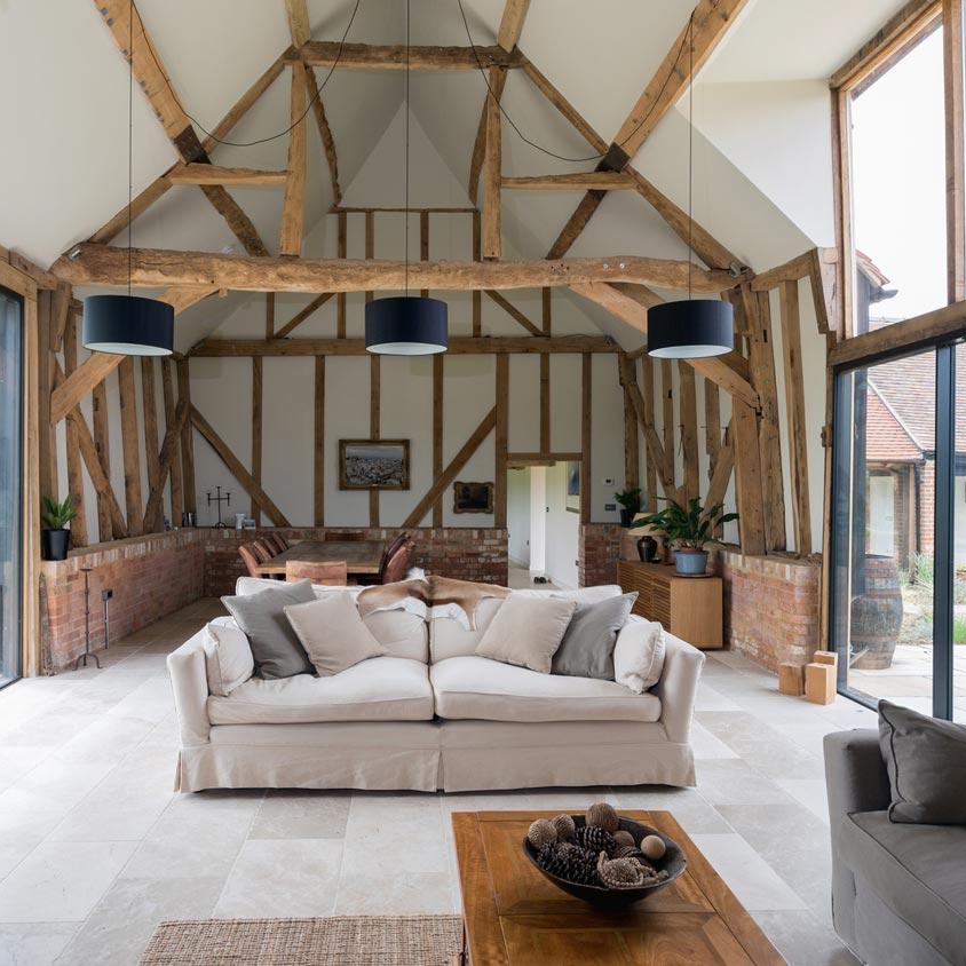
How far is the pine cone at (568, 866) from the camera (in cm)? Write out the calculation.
Opposite edges: (538, 857), (596, 869)
Real size: about 15.1 cm
Apparent size = sqrt((596 - 538)^2 + (869 - 857)^2) = 59 px
Focal length: about 820 px
Depth = focal length * real size / apparent size = 820 * 15.1 / 59 = 209.9 cm
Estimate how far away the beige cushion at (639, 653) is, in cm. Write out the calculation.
Opposite edges: (639, 615), (639, 693)
Real size: about 38.0 cm
Apparent size = 693 - 615 = 78 px
Depth = focal length * real size / apparent size = 820 * 38.0 / 78 = 399.5 cm
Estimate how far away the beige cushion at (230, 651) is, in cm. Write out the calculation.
Opposite edges: (217, 617), (230, 694)
Real size: about 37.4 cm
Apparent size = sqrt((230 - 217)^2 + (694 - 617)^2) = 78 px
Depth = focal length * real size / apparent size = 820 * 37.4 / 78 = 393.2 cm
